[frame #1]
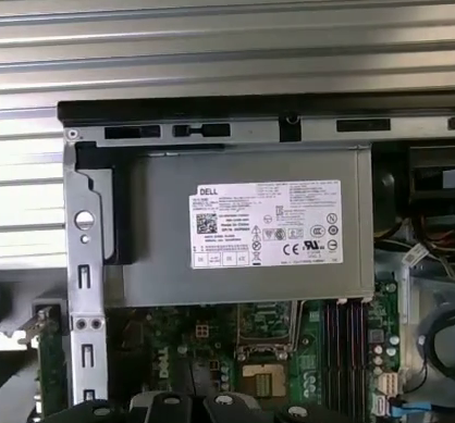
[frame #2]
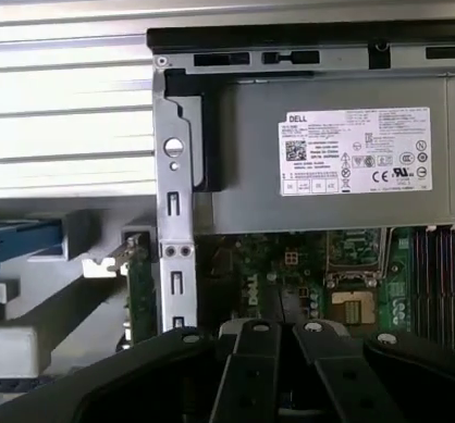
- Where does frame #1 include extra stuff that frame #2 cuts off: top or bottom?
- Top
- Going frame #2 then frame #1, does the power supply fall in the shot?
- Yes
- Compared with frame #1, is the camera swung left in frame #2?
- Yes
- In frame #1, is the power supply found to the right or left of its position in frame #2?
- Left
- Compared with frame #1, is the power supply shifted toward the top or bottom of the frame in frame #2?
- Top
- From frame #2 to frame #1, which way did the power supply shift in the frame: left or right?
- Left
